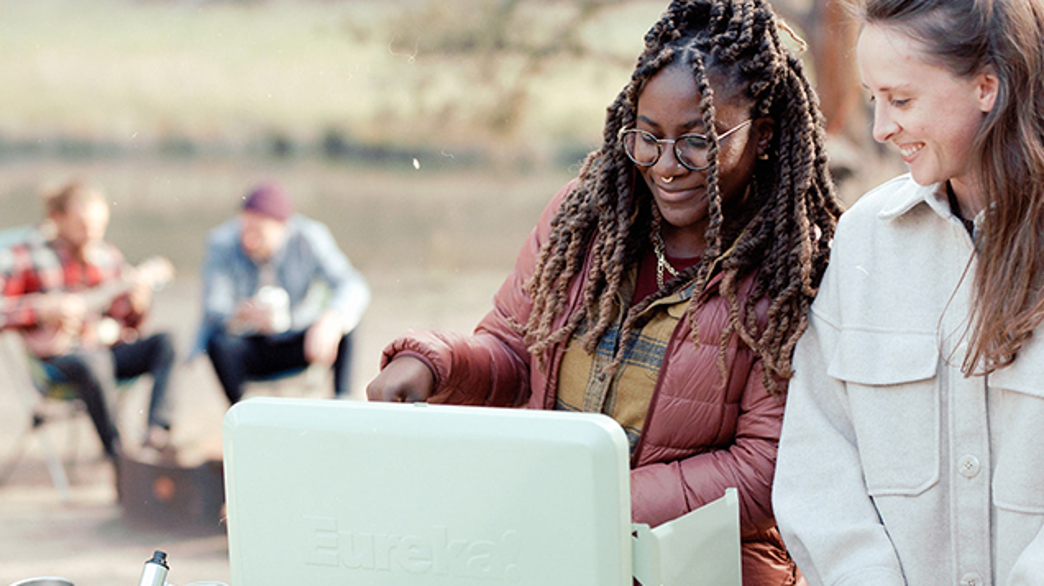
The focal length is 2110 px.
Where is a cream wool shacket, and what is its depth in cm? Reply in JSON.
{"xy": [1000, 466], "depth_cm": 253.4}
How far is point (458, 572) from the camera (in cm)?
233.5
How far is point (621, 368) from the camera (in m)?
2.765
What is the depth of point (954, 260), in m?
2.574
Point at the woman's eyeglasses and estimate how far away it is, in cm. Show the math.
Position in the image: (682, 146)
Edge pixels: (622, 148), (754, 119)
Size in pixels = √((754 − 622)² + (148 − 119)²) = 135 px
Physical size ≈ 16.8 cm
Distance from the camera = focal length × physical size / size in pixels = 2110 × 16.8 / 135 = 262.6 cm
